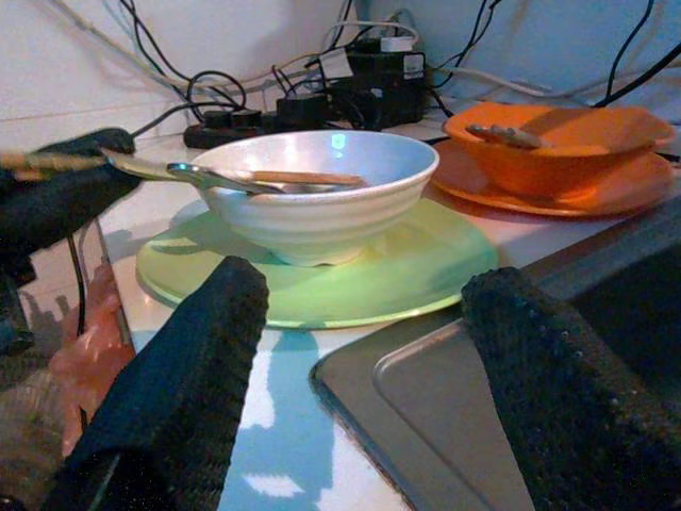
**Question:** Report the depth value at the metal spoon at pixel (196, 175). Measure in millimetres.
**Answer:** Maybe 193mm.

**Question:** Depth reading at pixel (43, 234)? Measure in millimetres.
**Answer:** It's about 173mm away.

**Question:** Which one is deeper in the image, pixel (529, 295) or pixel (372, 195)?
**Answer:** Pixel (372, 195), I'd say.

**Question:** What's the depth of pixel (149, 246) in this frame? Measure in millimetres.
**Answer:** Roughly 302mm.

**Question:** Please compute the straight-line distance between the metal spoon at pixel (196, 175) and pixel (232, 388). Measure in millimetres.
**Answer:** Approximately 138mm.

**Question:** depth from camera for pixel (376, 274)
Measure in millimetres.
**Answer:** 272mm, roughly.

**Question:** How far is it from pixel (149, 246) over to pixel (43, 234)? Measure in millimetres.
**Answer:** Estimated: 129mm.

